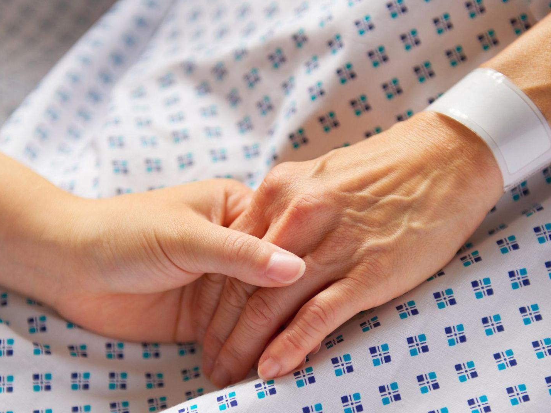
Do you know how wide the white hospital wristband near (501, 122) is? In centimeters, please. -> 2.8 centimeters
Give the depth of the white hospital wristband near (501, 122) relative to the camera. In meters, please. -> 0.308 meters
